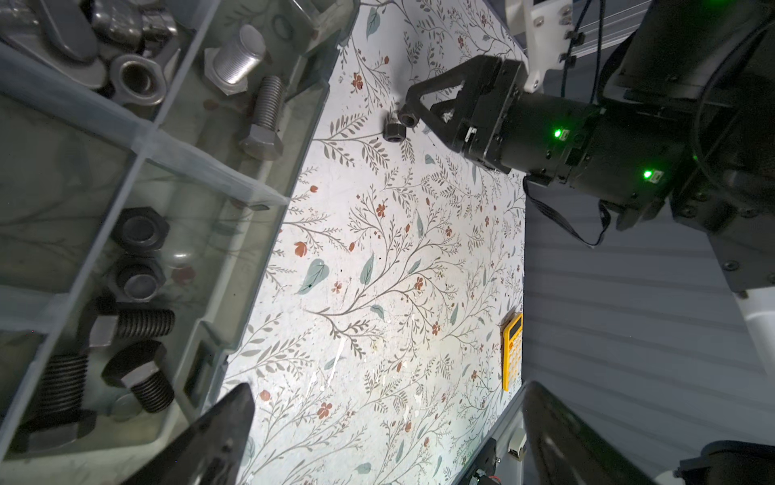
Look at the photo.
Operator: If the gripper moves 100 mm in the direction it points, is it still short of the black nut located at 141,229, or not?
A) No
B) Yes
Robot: A
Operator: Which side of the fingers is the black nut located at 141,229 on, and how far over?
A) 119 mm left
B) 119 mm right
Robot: A
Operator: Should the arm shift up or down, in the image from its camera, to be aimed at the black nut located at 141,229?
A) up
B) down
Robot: A
